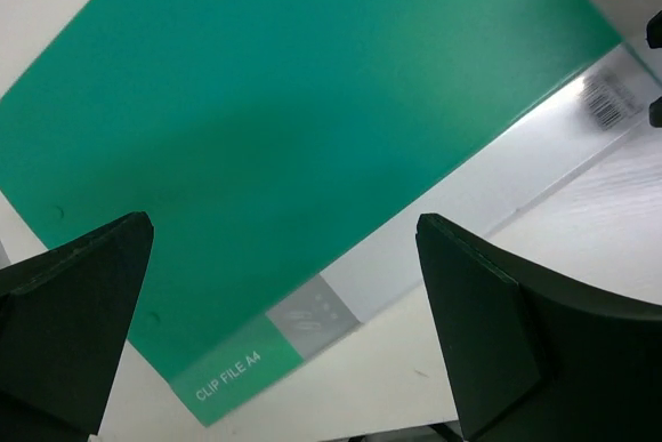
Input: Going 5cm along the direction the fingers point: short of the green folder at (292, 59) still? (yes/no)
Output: yes
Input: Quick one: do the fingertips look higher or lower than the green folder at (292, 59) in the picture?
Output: lower
